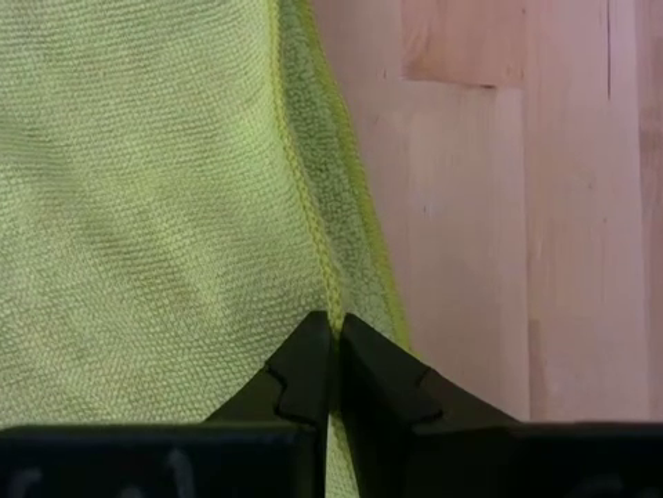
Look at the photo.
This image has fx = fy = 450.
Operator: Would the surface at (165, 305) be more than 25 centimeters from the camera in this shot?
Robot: no
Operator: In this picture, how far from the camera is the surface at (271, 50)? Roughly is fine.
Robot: roughly 0.12 meters
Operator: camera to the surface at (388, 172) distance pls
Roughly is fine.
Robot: roughly 0.14 meters
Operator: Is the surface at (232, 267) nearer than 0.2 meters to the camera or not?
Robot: yes
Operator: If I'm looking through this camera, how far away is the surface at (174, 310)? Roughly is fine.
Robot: roughly 0.11 meters
